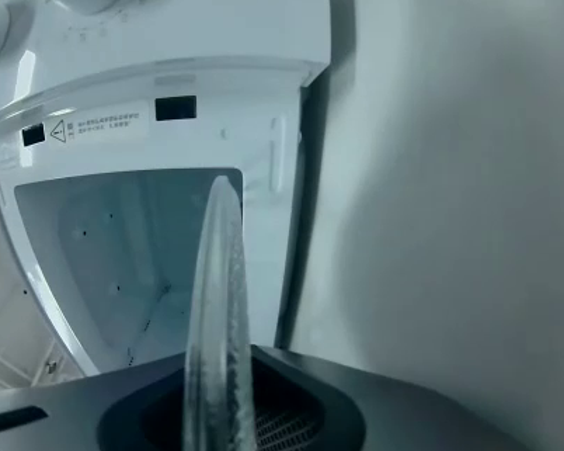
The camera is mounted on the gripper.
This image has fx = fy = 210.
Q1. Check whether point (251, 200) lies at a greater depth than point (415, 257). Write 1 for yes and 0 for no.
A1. 1

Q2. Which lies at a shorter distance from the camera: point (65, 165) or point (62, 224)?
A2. point (65, 165)

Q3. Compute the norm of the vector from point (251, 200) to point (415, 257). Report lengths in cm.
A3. 8.6

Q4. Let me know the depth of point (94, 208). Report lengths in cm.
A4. 20.9

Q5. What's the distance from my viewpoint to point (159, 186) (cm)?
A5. 33.5

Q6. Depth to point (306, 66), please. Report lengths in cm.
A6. 7.9

